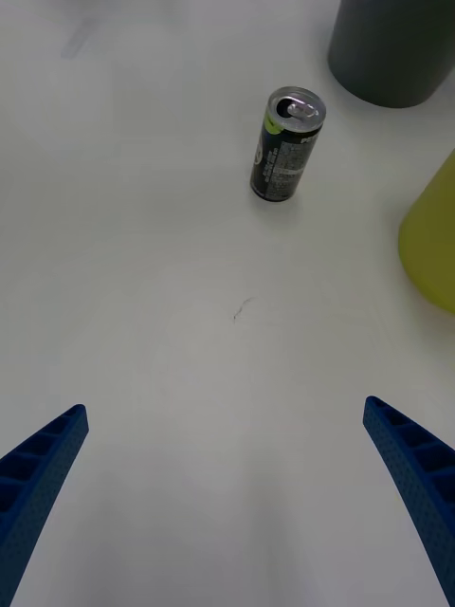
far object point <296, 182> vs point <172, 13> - point <172, 13>
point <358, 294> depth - 37 cm
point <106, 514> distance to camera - 27 cm
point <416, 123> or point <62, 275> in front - point <62, 275>
